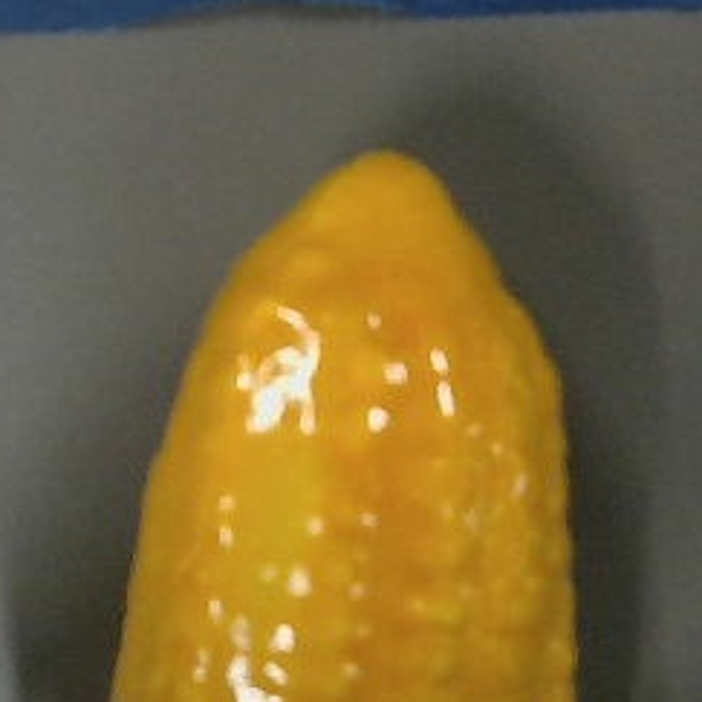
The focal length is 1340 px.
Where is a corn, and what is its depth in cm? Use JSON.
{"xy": [330, 680], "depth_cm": 10.5}
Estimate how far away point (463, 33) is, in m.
0.129
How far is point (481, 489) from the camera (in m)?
0.106
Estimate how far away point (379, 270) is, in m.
0.106
